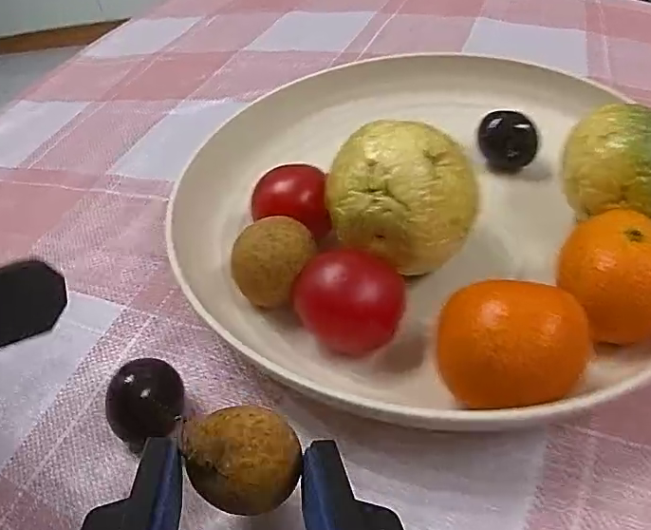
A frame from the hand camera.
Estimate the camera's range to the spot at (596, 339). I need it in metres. 0.157 metres
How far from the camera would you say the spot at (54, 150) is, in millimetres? 312 millimetres
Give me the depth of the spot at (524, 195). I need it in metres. 0.216 metres
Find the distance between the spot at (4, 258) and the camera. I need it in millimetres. 240 millimetres
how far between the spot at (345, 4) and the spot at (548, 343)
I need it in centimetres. 37.1 centimetres
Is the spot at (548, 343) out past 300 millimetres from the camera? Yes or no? no
